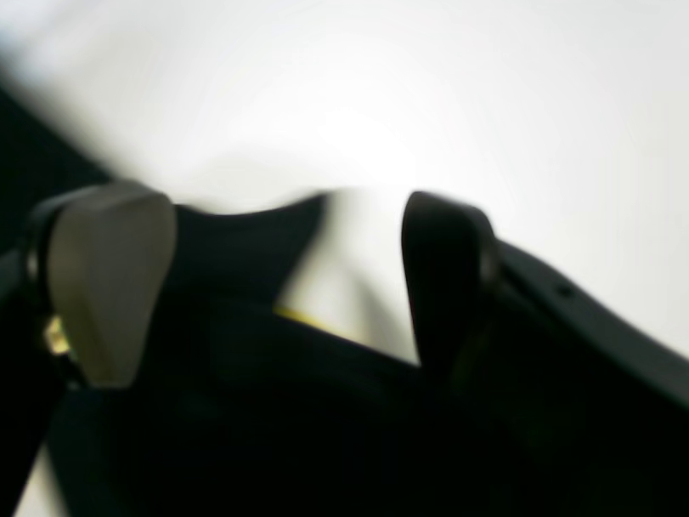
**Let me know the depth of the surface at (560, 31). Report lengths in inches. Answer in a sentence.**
The estimated depth of the surface at (560, 31) from the camera is 10.7 in.

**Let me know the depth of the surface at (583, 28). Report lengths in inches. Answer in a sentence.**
The estimated depth of the surface at (583, 28) from the camera is 10.6 in.

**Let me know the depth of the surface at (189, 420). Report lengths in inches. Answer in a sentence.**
The estimated depth of the surface at (189, 420) from the camera is 9.5 in.

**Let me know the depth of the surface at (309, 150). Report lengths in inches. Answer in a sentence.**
The estimated depth of the surface at (309, 150) from the camera is 11.4 in.

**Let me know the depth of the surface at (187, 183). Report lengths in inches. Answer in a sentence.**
The estimated depth of the surface at (187, 183) from the camera is 11.9 in.

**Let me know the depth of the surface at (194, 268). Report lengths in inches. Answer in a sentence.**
The estimated depth of the surface at (194, 268) from the camera is 10.4 in.

